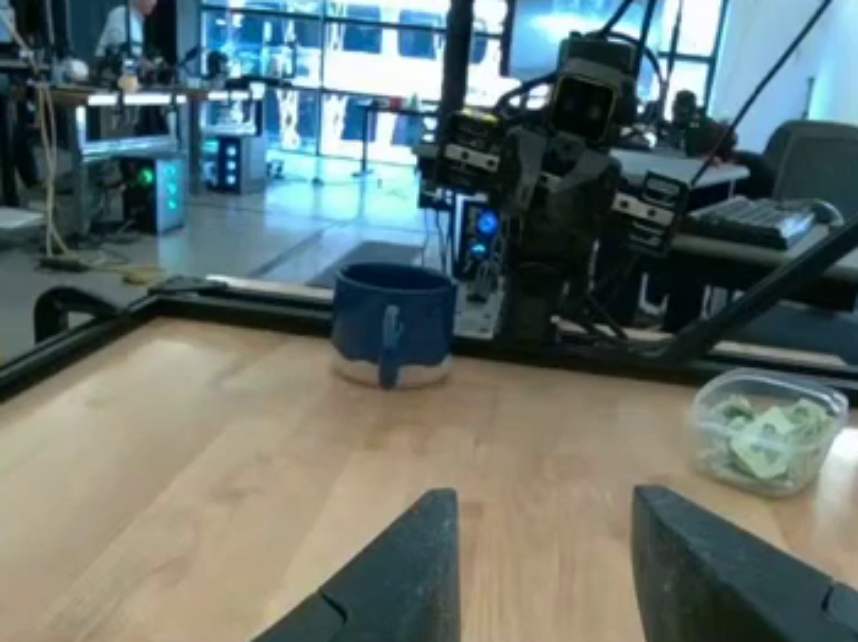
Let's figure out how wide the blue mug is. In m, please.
Approximately 0.096 m.
